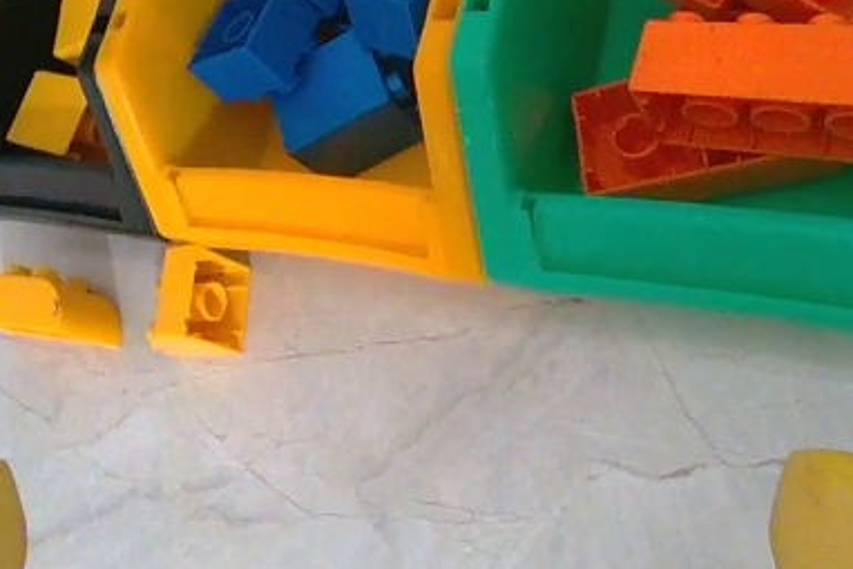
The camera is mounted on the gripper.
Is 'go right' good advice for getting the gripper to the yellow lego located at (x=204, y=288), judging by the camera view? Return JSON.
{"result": "no"}

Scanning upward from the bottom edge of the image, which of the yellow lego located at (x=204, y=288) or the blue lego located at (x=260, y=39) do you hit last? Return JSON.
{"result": "the blue lego"}

